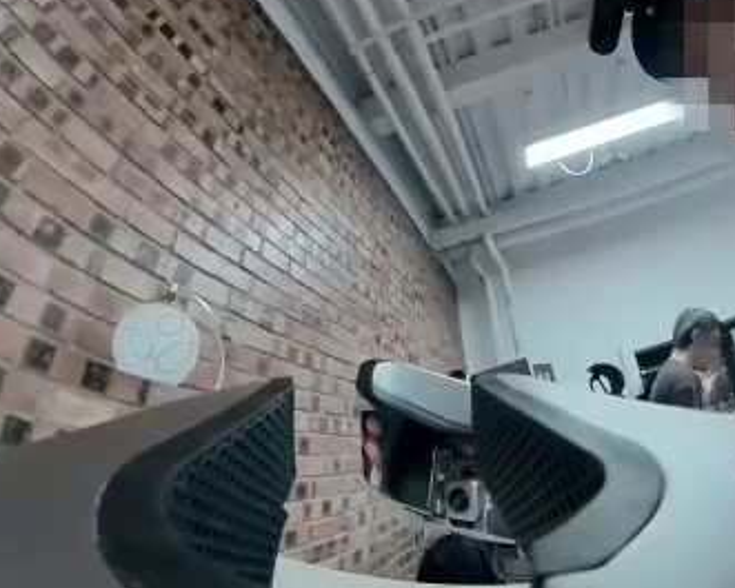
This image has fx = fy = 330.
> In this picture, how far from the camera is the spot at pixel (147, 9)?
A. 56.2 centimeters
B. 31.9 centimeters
A
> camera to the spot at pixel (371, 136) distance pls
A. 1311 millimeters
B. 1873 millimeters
B
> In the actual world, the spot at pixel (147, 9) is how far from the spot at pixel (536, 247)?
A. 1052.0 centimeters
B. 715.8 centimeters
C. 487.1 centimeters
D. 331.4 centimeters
D
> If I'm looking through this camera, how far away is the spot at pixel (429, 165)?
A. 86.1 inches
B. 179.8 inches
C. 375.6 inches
A
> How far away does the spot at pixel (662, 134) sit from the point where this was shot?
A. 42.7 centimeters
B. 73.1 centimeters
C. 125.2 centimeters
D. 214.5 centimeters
D
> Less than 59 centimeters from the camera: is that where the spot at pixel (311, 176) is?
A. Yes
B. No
B
